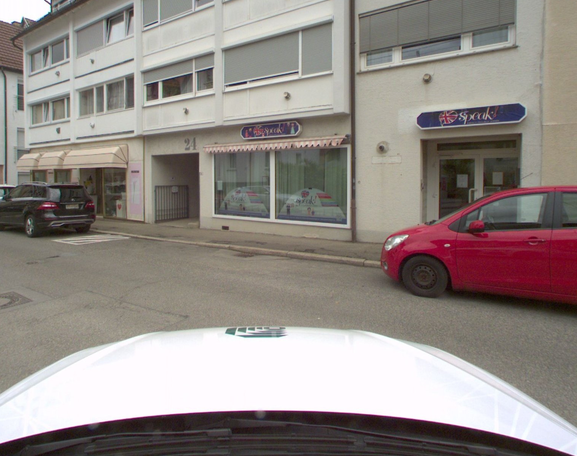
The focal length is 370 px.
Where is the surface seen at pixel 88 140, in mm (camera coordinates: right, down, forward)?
(-8873, -3781, 15122)

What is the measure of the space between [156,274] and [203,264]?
3.75ft

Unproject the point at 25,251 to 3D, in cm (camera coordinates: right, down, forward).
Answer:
(-668, 60, 878)

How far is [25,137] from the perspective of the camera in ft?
59.1

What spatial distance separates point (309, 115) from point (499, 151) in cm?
461

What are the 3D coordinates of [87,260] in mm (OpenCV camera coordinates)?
(-4406, 709, 7692)

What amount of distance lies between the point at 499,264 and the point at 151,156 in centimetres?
1206

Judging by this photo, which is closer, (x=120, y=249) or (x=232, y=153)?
(x=120, y=249)

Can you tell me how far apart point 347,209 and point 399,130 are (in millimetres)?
2325

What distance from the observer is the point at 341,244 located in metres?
9.67

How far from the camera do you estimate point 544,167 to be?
7718 mm

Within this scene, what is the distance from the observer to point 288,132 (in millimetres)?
10153

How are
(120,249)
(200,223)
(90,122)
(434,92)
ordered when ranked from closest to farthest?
(434,92)
(120,249)
(200,223)
(90,122)

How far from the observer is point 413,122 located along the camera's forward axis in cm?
866

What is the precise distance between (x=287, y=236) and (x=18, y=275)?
665 cm

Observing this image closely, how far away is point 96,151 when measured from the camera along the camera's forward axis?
46.9ft

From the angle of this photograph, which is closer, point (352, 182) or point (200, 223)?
point (352, 182)

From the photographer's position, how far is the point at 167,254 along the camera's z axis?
8.54 meters

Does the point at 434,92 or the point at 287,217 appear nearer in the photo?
the point at 434,92

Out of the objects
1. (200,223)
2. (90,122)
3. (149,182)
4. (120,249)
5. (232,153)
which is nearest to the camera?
(120,249)

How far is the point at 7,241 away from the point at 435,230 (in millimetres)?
11681

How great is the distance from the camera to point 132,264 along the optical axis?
7.29 metres

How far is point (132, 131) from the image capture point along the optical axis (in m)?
13.6
